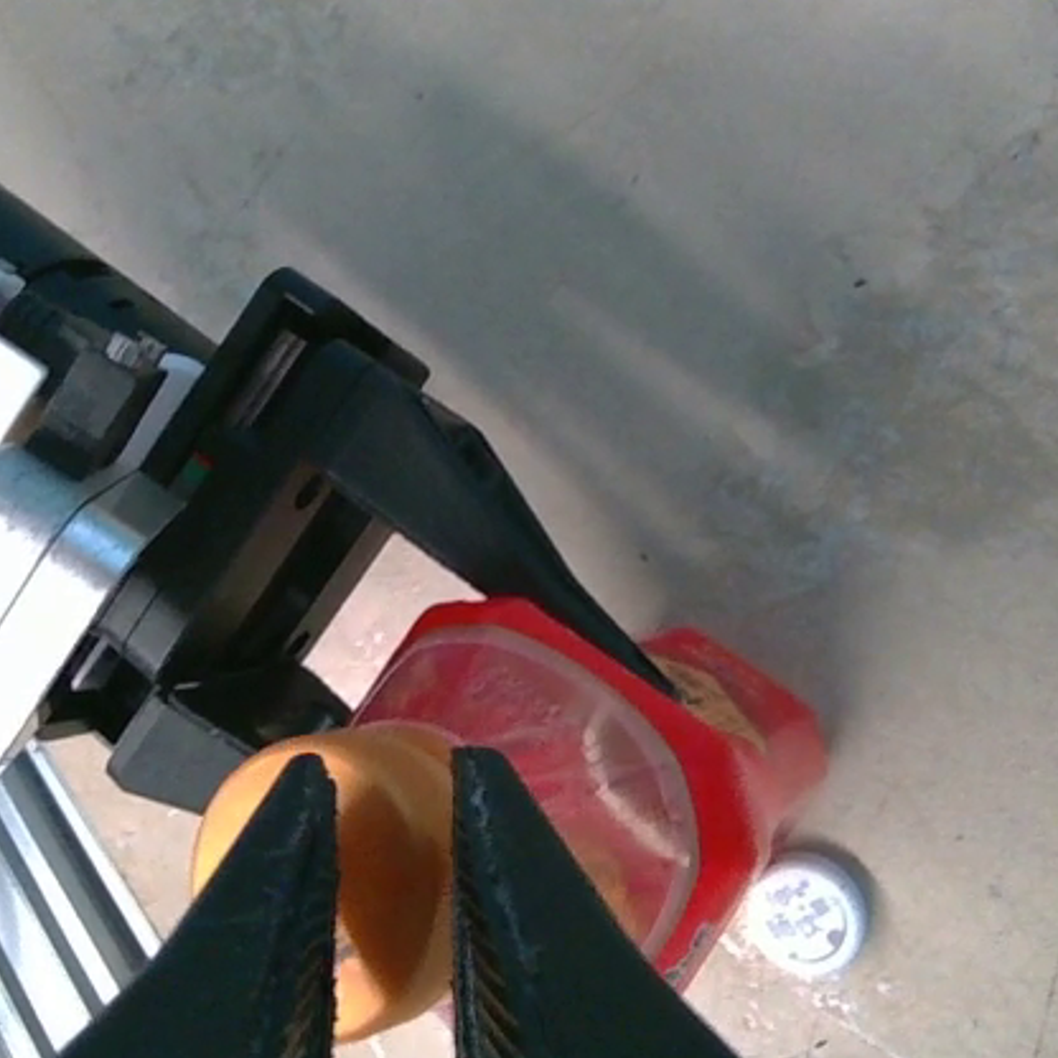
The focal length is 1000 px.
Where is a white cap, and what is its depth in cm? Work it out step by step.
Position in the image: (812, 916)
Endpoints: (772, 962), (845, 871)
Apparent size = √((845 - 772)² + (962 - 871)²) = 117 px
Real size ≈ 3.1 cm
Distance = focal length · real size / apparent size = 1000 · 3.1 / 117 = 26.5 cm
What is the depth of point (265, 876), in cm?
6.9
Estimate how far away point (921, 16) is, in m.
0.30
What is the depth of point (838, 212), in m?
0.30
